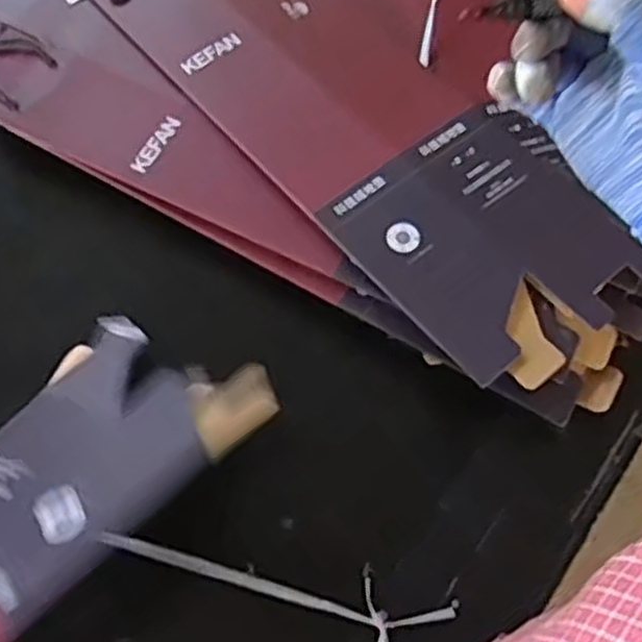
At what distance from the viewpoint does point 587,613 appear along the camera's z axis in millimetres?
323

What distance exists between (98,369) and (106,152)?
20.2 cm

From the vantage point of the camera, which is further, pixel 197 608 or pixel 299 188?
pixel 299 188

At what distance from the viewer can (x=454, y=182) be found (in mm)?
689

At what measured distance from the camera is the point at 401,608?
594mm

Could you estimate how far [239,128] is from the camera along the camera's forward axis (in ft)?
2.336

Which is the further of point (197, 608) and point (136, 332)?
point (136, 332)

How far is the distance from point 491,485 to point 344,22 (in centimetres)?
45.4

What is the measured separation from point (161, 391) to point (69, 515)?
123 millimetres

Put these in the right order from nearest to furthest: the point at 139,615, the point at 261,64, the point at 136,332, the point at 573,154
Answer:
1. the point at 573,154
2. the point at 139,615
3. the point at 136,332
4. the point at 261,64

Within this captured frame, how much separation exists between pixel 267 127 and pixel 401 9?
19.3 cm

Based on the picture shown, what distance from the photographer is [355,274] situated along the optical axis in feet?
2.165

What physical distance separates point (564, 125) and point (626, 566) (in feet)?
0.705

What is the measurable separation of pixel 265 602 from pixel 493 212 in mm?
358

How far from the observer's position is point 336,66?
2.473 ft

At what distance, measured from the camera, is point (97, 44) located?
0.752 meters

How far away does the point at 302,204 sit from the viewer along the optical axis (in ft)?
2.231

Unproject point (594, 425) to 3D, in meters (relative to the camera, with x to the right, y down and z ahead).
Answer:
(0.222, 0.084, 0.658)

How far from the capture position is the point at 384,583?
2.000 feet

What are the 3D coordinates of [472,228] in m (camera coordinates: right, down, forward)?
(0.127, -0.078, 0.670)

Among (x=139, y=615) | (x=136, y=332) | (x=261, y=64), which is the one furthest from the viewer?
(x=261, y=64)

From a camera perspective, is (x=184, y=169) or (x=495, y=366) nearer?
(x=495, y=366)

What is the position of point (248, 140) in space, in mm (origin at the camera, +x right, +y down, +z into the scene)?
(-64, -161, 708)
